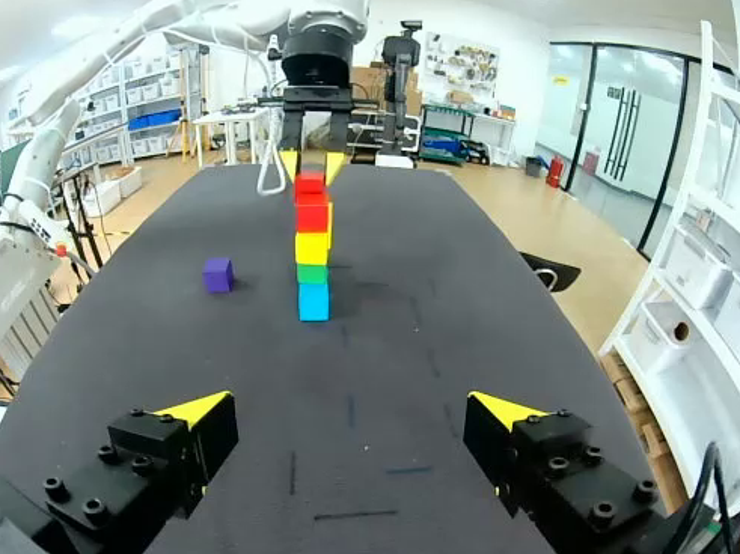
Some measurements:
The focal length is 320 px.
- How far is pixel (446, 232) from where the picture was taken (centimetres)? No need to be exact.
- Close to 53 cm.
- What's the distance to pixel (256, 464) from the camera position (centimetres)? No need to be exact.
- Roughly 20 cm from the viewpoint.
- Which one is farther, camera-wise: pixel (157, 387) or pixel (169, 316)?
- Pixel (169, 316) lies farther out.
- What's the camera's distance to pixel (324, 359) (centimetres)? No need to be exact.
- Maybe 29 cm.
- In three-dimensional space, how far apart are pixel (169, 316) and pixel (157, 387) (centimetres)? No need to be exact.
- Around 10 cm.
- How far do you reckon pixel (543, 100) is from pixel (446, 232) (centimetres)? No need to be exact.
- It comes to 559 cm.
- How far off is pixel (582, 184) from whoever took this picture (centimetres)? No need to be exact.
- Pixel (582, 184) sits about 381 cm away.
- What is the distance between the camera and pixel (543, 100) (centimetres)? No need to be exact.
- Somewhere near 428 cm.
